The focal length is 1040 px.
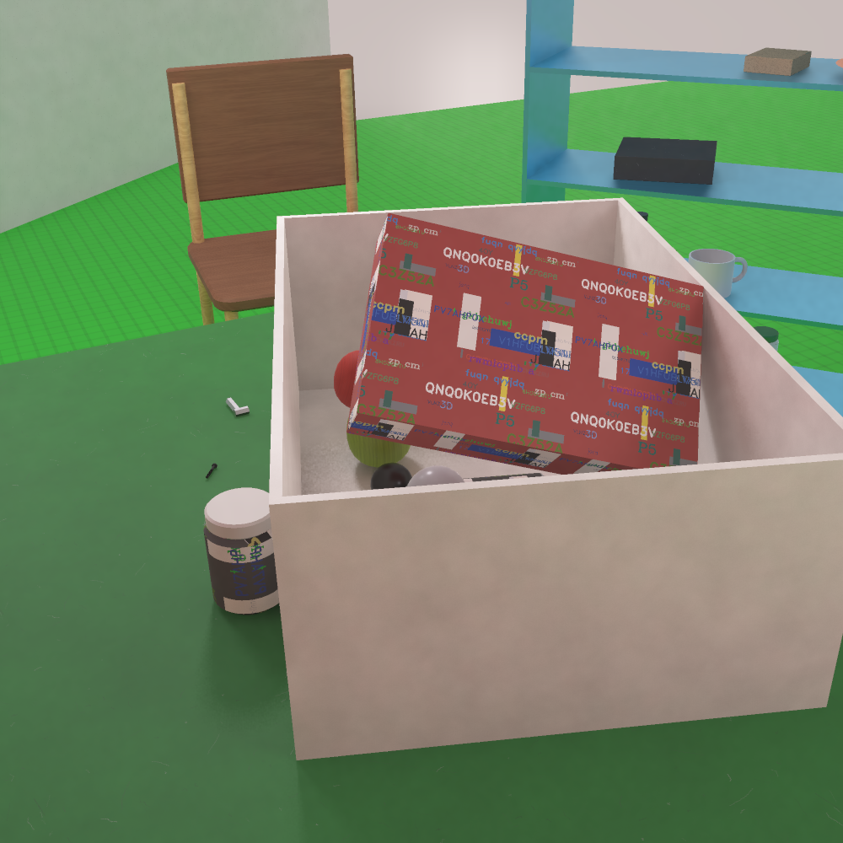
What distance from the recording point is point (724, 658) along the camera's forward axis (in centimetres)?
75.0

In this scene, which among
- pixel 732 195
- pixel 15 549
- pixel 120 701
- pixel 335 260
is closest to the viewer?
pixel 120 701

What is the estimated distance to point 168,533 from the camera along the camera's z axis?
1007mm

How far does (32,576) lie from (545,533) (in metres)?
0.520

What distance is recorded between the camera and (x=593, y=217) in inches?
47.39

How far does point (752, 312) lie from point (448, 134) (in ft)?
11.601

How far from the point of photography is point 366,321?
0.901 m

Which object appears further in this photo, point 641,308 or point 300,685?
point 641,308

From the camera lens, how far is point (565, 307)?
910mm

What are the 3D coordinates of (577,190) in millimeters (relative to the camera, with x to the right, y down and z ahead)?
(658, -969, 4357)

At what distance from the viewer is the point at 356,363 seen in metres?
1.028

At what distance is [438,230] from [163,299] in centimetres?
261.0

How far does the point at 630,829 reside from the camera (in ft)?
2.265

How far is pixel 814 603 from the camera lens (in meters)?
0.734

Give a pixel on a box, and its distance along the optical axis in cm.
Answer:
(526, 355), 88.6 cm

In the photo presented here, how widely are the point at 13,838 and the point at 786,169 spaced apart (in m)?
1.927

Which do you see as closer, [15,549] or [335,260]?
[15,549]

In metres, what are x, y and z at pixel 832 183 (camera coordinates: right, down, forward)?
(0.805, -0.467, 2.030)
